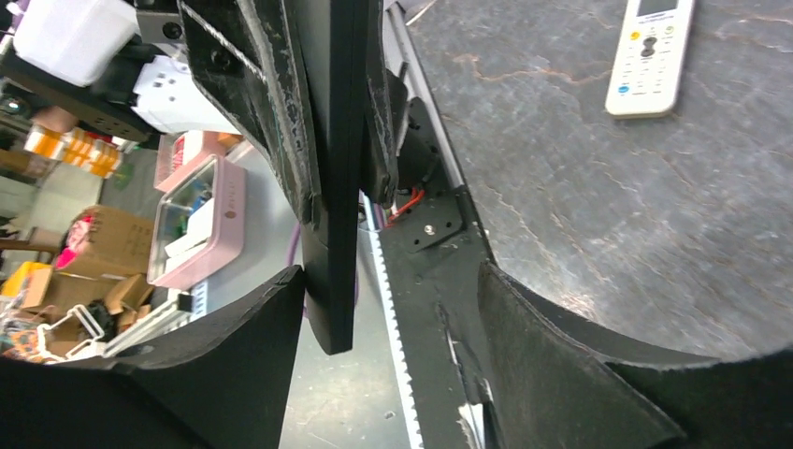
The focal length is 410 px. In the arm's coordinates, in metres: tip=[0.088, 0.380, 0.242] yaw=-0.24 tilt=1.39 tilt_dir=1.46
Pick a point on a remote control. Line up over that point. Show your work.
Remote control: at (656, 23)
Going straight down, the gripper lands at: (390, 272)
Gap right in the image ≈ 0.132 m
Gap up in the image ≈ 0.250 m
Image right, in the arm's axes = (cos(yaw), sin(yaw)) = (cos(-0.24), sin(-0.24)) = (0.971, -0.238)
Image up, in the arm's axes = (-sin(yaw), cos(yaw)) = (0.238, 0.971)
Move = gap right × image right + gap up × image up = 0.132 × (0.971, -0.238) + 0.250 × (0.238, 0.971) = (0.188, 0.211) m
Target = tip + move = (0.088, 0.380) + (0.188, 0.211) = (0.276, 0.591) m
Length of the move = √(0.188² + 0.211²) = 0.283 m
Already lined up (within 0.02 m)? 0.283 ≥ 0.02, so no
